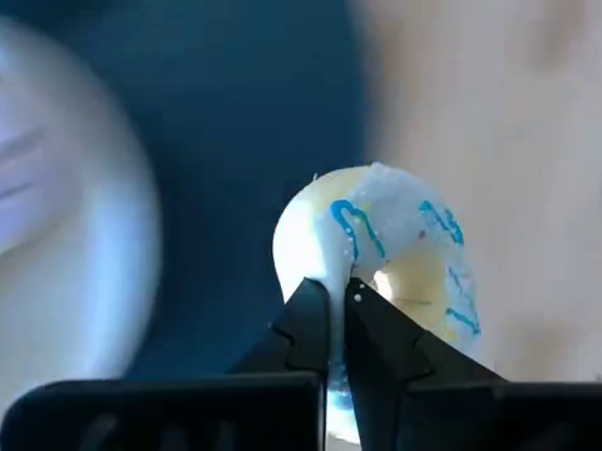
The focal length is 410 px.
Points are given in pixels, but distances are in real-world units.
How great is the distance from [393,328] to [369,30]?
0.573ft

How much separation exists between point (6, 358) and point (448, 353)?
19.0 centimetres

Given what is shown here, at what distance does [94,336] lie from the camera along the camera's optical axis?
182mm

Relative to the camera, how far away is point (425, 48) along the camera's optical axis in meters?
0.205

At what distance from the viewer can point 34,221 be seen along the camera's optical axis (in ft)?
0.588

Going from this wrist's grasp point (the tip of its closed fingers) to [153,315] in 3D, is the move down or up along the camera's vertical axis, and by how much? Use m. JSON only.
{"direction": "down", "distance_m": 0.021}

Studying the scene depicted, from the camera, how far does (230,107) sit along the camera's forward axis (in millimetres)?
194

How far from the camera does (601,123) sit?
210 millimetres

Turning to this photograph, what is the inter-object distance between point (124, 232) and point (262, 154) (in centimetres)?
7.3

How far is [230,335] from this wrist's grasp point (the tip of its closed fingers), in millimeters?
95

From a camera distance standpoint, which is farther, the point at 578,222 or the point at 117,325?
the point at 578,222

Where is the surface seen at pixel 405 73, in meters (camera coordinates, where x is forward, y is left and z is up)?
(0.204, -0.053, 0.077)

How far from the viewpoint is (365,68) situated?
0.663 ft

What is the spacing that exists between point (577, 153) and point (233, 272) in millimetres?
186

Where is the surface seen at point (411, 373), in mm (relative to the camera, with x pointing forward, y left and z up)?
(61, -17, -22)

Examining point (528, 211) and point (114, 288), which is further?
point (528, 211)

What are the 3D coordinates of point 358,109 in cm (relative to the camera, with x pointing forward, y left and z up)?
(19.9, -2.8, 5.7)

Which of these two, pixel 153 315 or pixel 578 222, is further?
pixel 578 222

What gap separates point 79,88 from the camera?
0.189m

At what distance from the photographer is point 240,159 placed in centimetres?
19.3

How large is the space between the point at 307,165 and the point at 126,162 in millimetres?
84

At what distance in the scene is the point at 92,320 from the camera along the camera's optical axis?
0.182 m

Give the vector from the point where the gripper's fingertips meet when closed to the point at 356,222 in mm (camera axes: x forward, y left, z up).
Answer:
(2, -4, 21)

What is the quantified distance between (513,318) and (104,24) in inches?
9.62

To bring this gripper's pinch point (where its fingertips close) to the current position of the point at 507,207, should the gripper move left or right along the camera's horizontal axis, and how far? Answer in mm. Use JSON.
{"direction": "right", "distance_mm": 93}
